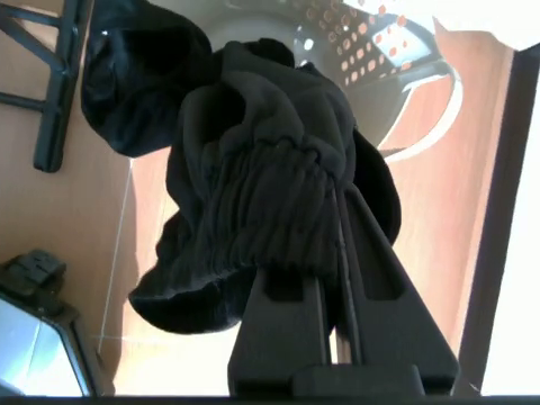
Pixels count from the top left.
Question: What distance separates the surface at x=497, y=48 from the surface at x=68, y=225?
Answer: About 102.8 cm.

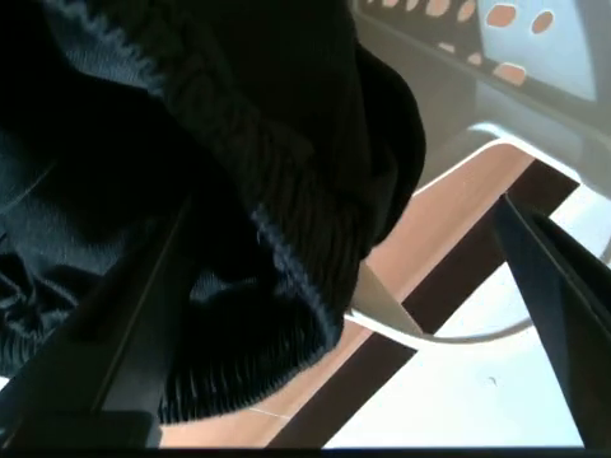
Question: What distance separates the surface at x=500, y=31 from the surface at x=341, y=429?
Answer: About 67.7 cm.

